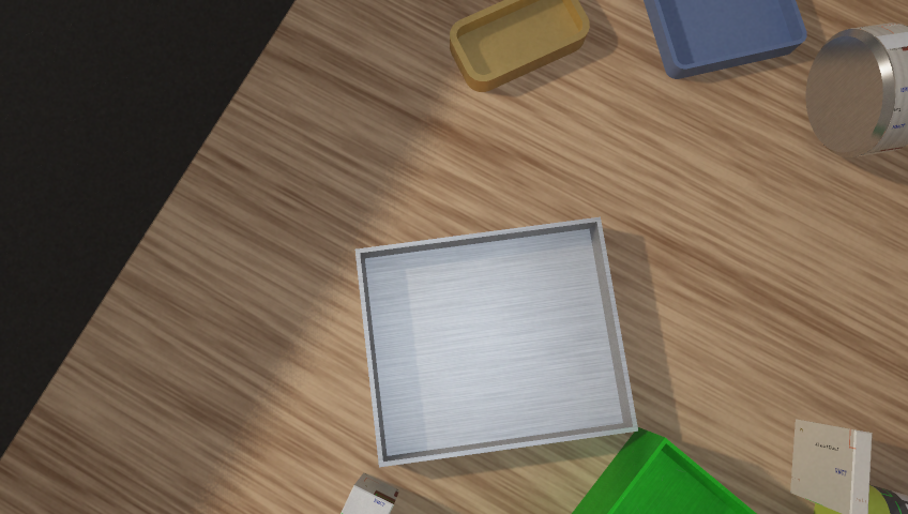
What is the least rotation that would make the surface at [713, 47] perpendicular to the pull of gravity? Approximately 0°.
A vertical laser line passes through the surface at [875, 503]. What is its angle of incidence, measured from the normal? Approximately 40°.
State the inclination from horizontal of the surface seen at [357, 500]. Approximately 0°.
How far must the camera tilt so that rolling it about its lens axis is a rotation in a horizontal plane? Approximately 9°.
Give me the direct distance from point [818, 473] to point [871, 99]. Approximately 24.0 cm.
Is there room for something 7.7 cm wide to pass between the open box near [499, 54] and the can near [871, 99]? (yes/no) Yes.
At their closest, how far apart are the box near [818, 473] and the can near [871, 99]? Approximately 18.0 cm.
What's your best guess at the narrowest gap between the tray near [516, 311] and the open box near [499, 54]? Approximately 11.2 cm.
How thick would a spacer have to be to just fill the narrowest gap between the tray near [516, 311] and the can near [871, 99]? Approximately 17.4 cm.
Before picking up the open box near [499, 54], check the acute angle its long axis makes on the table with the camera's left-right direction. Approximately 26°.
